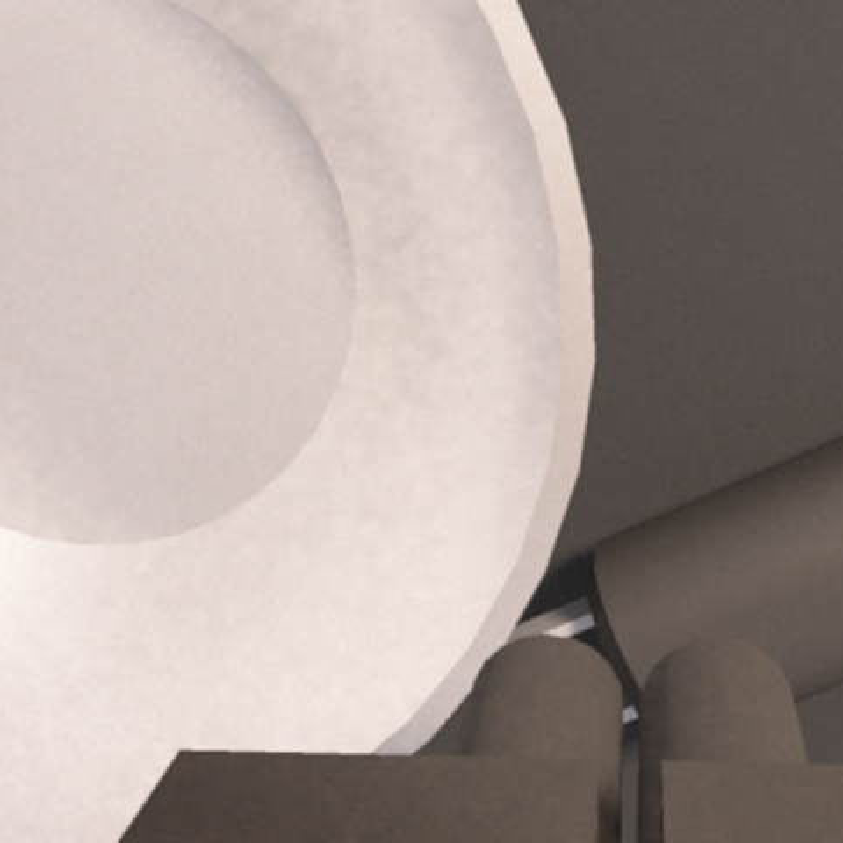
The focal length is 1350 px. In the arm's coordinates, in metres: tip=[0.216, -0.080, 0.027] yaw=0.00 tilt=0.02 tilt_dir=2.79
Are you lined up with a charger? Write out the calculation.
Charger: pixel (792, 569)
Where the gripper would land: (648, 468)
Gap right in the image ≈ 0.016 m
Gap up in the image ≈ -0.004 m
Image right, in the arm's axes = (cos(yaw), sin(yaw)) = (cos(0.00), sin(0.00)) = (1.000, 0.000)
Image up, in the arm's axes = (-sin(yaw), cos(yaw)) = (0.000, 1.000)
Move = gap right × image right + gap up × image up = 0.016 × (1.000, 0.000) + (-0.004) × (0.000, 1.000) = (0.016, -0.004) m
Target = tip + move = (0.216, -0.080) + (0.016, -0.004) = (0.232, -0.084) m
Distance to move = √(0.016² + (-0.004)²) = 0.016 m
Lined up (within 0.02 m)? 0.016 < 0.02, so yes
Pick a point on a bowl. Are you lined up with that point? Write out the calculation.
Bowl: pixel (195, 389)
Where the gripper would land: (648, 468)
Gap right in the image ≈ -0.055 m
Gap up in the image ≈ 0.010 m
Image right, in the arm's axes = (cos(yaw), sin(yaw)) = (cos(0.00), sin(0.00)) = (1.000, 0.000)
Image up, in the arm's axes = (-sin(yaw), cos(yaw)) = (0.000, 1.000)
Move = gap right × image right + gap up × image up = -0.055 × (1.000, 0.000) + 0.010 × (0.000, 1.000) = (-0.055, 0.010) m
Target = tip + move = (0.216, -0.080) + (-0.055, 0.010) = (0.161, -0.070) m
Distance to move = √((-0.055)² + 0.010²) = 0.056 m
Lined up (within 0.02 m)? 0.056 ≥ 0.02, so no
